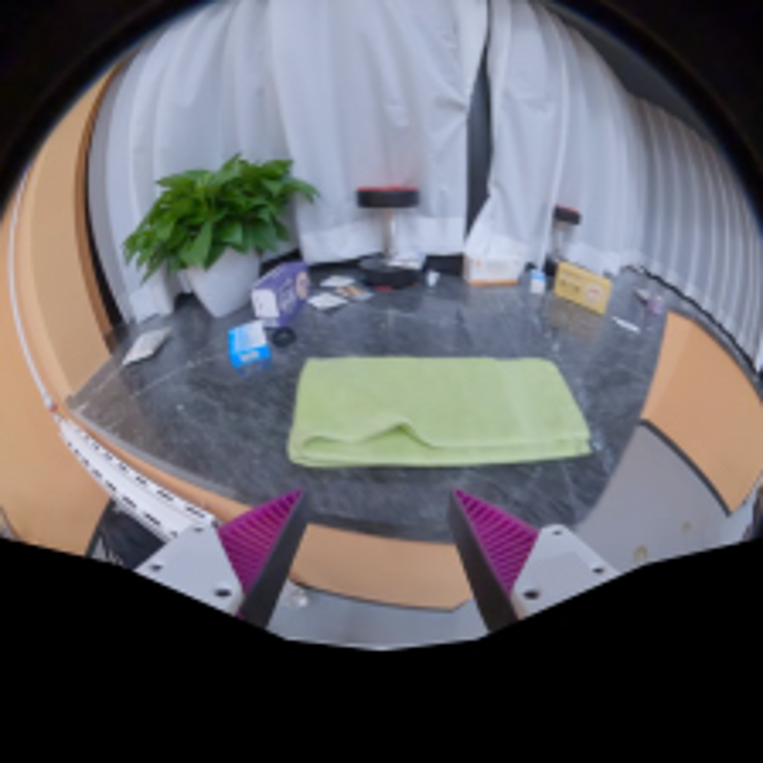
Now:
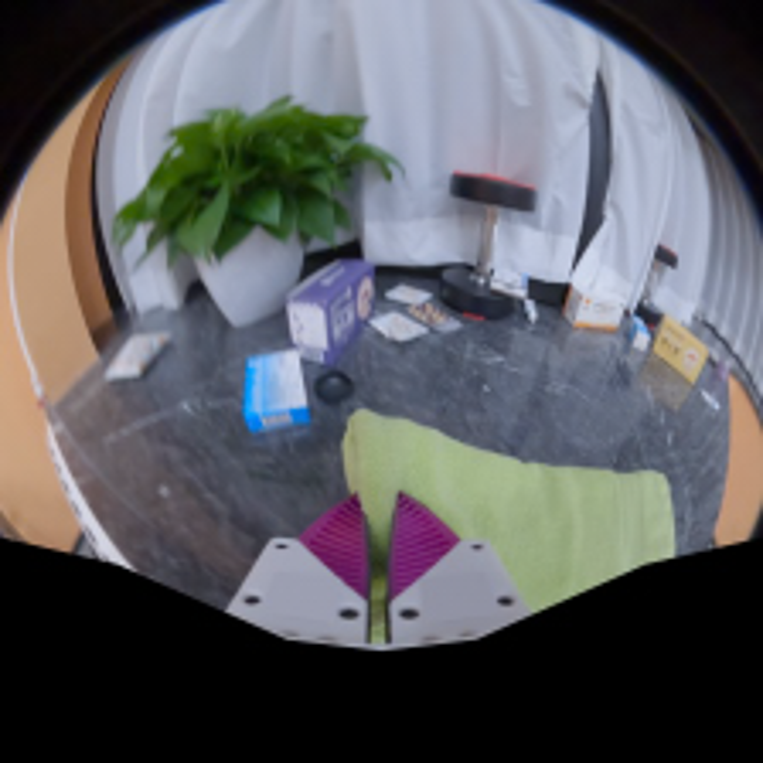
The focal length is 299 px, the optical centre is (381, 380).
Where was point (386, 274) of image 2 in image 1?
[321, 269]
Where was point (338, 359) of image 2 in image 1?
[287, 323]
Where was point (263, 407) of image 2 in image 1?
[241, 349]
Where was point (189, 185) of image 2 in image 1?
[181, 223]
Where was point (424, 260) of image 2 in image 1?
[348, 255]
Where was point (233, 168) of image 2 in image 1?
[211, 211]
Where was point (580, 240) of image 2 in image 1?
[468, 217]
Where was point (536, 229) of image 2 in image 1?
[429, 217]
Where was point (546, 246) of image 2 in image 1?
[439, 228]
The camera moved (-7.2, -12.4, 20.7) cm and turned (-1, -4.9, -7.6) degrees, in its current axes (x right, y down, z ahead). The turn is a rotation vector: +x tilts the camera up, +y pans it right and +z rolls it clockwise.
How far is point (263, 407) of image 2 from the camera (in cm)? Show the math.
In image 1: (241, 349)
Lens distortion: too large to triangulate
Estimated depth ≈ 31.1 cm
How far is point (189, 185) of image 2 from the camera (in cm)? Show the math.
In image 1: (181, 223)
Lens distortion: too large to triangulate
Estimated depth ≈ 26.2 cm
